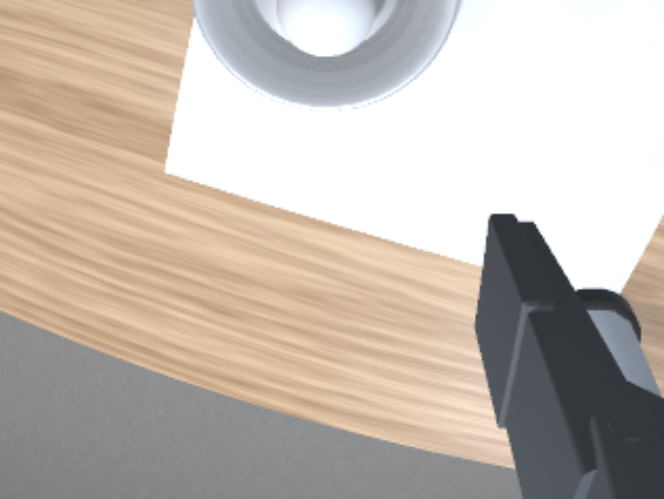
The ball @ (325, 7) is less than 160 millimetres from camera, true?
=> no
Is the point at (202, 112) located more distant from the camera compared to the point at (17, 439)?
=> no
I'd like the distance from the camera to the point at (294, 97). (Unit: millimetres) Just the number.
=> 391
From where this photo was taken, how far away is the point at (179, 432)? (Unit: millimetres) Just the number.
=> 1984
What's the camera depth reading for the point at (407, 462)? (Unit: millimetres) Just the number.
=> 1939
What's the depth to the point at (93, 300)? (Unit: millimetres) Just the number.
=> 519
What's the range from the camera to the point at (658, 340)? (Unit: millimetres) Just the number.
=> 482
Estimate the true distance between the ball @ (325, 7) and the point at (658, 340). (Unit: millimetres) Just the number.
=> 380
